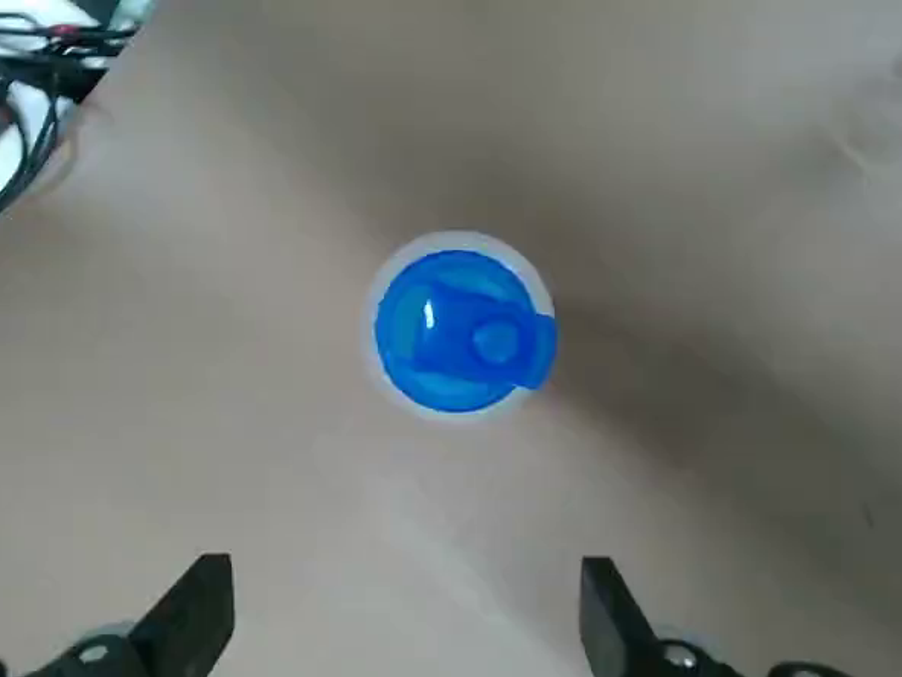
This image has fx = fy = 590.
### gripper-frame offset to the blue cap near (463, 336)?
Right by 2cm; up by 6cm; forward by 7cm

